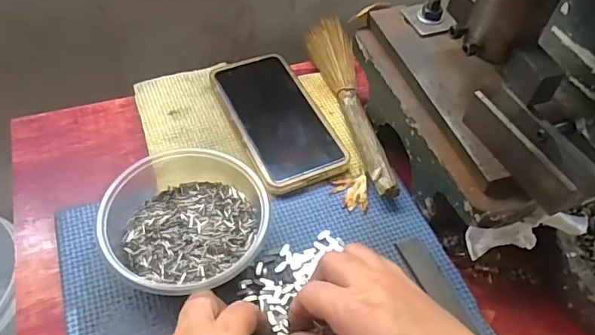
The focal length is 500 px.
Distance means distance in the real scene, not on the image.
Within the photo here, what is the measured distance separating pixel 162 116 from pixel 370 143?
0.192m

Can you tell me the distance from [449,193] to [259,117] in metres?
0.177

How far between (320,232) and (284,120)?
0.114 meters

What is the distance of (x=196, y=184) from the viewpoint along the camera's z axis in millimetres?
384

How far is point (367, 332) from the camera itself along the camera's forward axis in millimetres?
258

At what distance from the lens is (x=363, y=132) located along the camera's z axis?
43.2 centimetres

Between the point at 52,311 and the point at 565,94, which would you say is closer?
the point at 52,311

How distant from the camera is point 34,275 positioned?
361 millimetres

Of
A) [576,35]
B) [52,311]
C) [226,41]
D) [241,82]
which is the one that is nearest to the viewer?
[52,311]

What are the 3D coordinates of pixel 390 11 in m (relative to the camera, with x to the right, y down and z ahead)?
(0.082, -0.138, 0.442)

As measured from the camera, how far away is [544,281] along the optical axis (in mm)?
376

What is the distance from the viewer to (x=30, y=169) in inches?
16.63

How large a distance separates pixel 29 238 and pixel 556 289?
1.315ft

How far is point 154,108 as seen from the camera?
46.2cm

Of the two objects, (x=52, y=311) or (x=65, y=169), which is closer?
(x=52, y=311)

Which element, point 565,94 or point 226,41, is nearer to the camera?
point 565,94

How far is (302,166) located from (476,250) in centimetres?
14.9

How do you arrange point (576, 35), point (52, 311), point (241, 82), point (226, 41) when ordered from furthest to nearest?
point (226, 41), point (241, 82), point (576, 35), point (52, 311)

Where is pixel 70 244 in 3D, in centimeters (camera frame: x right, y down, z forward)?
(-17.1, 5.8, 37.0)

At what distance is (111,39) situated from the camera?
0.625 meters

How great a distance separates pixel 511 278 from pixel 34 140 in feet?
1.369

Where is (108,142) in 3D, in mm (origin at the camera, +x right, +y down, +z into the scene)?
(-172, -23, 449)

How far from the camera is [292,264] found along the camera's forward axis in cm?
36.4
